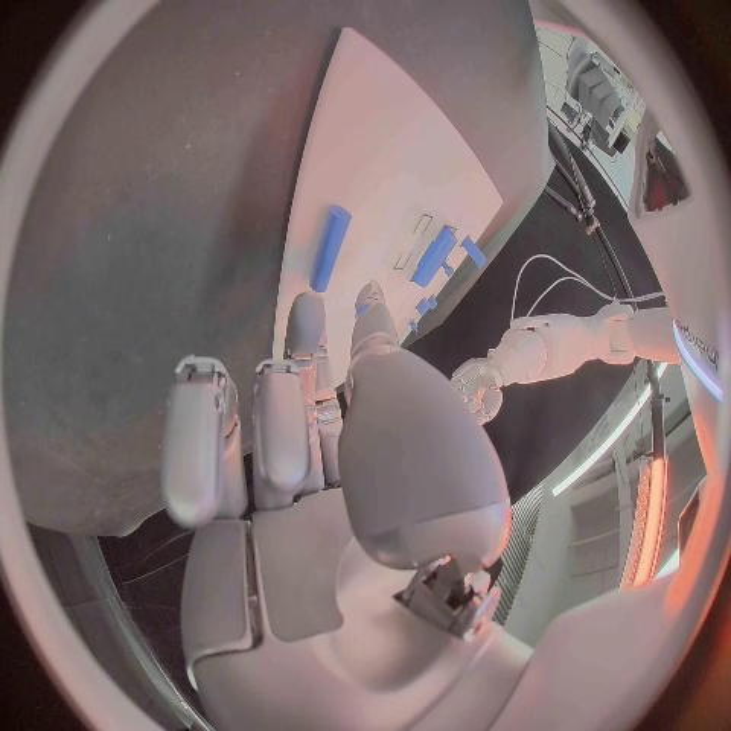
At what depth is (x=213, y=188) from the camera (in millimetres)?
67

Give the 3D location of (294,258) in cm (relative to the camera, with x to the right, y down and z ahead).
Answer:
(-4.2, -5.7, 12.7)

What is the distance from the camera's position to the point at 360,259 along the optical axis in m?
0.174

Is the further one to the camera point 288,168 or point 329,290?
point 329,290

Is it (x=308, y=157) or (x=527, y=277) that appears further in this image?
(x=527, y=277)

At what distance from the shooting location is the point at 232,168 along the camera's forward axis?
6.6cm

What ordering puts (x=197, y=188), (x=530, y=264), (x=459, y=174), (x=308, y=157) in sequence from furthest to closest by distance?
(x=530, y=264) > (x=459, y=174) > (x=308, y=157) > (x=197, y=188)

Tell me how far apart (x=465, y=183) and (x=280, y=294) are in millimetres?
220

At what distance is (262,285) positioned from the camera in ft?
0.429

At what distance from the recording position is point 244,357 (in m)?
0.170

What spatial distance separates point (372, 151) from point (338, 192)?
0.030 metres

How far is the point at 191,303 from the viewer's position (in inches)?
3.85

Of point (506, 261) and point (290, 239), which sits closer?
point (290, 239)

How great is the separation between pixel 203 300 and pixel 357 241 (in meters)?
0.117

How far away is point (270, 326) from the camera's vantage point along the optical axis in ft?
0.549

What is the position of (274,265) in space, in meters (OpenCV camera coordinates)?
(-0.056, -0.054, 0.127)

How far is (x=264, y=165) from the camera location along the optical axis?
0.076 m

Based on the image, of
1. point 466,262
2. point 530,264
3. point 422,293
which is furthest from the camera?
point 530,264

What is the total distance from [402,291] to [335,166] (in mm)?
206

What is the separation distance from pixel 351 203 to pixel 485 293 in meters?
0.816

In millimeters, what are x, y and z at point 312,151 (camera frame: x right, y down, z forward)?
(-23, -86, 81)

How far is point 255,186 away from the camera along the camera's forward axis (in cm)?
8.1

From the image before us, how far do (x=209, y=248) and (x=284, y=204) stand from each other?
0.046 metres
